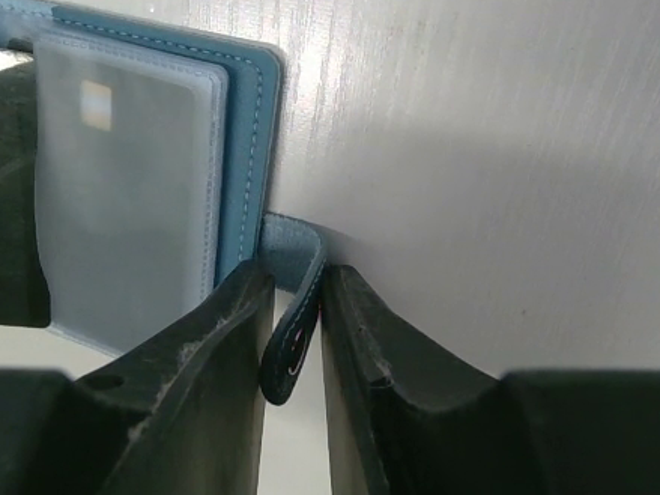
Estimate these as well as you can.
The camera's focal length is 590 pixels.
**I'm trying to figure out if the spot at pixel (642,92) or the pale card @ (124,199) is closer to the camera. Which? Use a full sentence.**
Measured from the camera, the closer of the spot at pixel (642,92) and the pale card @ (124,199) is the spot at pixel (642,92).

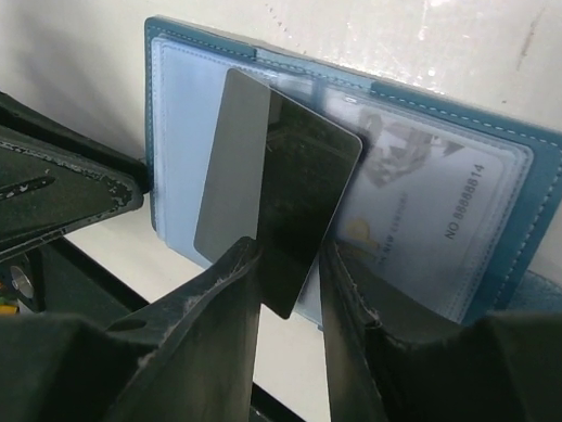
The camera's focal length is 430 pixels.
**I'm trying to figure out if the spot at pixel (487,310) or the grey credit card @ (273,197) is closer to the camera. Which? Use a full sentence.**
Measured from the camera, the closer of the spot at pixel (487,310) and the grey credit card @ (273,197) is the spot at pixel (487,310).

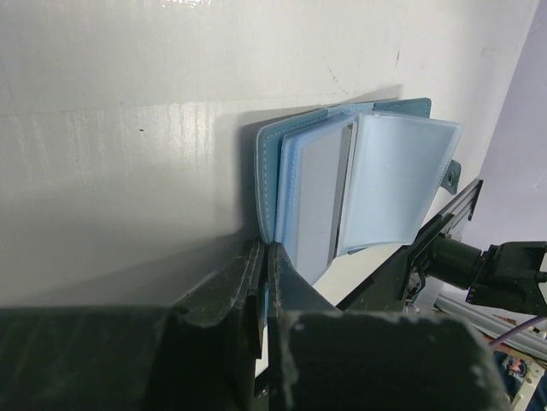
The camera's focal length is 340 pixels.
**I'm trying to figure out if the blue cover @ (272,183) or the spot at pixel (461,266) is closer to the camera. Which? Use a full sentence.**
Measured from the camera, the closer of the blue cover @ (272,183) and the spot at pixel (461,266) is the blue cover @ (272,183).

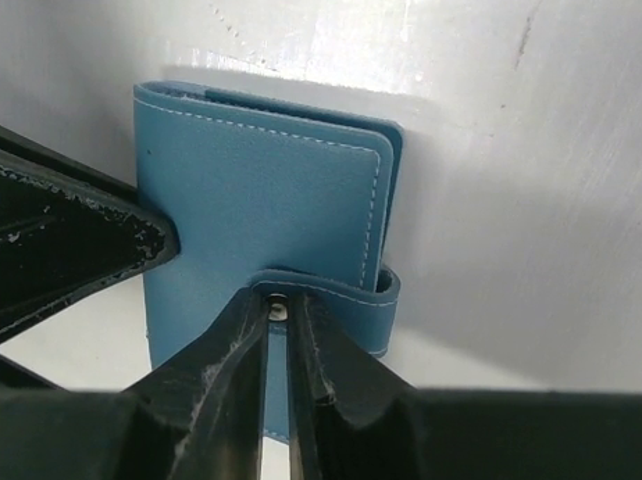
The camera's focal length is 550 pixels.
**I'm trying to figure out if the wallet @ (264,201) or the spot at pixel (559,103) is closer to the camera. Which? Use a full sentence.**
Measured from the camera, the closer of the wallet @ (264,201) and the spot at pixel (559,103) is the spot at pixel (559,103).

